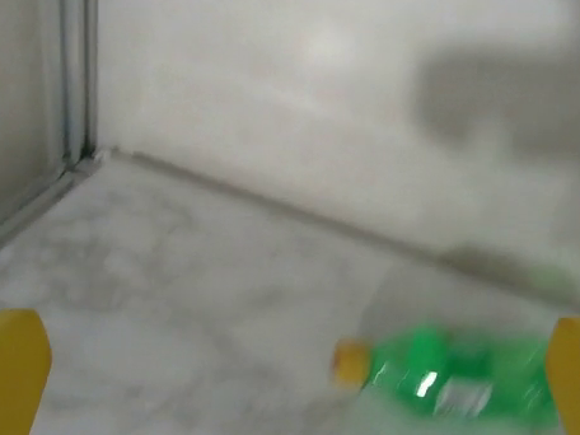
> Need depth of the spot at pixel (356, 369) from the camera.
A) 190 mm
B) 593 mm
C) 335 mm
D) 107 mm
C
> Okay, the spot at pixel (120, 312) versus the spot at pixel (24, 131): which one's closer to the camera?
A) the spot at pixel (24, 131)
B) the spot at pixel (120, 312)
B
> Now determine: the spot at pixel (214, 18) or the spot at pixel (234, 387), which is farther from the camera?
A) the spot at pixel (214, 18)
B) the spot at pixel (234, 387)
A
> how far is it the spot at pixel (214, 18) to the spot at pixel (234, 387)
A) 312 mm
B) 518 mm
A
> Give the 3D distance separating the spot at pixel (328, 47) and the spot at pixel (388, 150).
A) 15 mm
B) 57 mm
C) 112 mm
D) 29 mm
C
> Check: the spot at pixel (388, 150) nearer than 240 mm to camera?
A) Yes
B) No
B
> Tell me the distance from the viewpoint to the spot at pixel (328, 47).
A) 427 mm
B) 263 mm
A
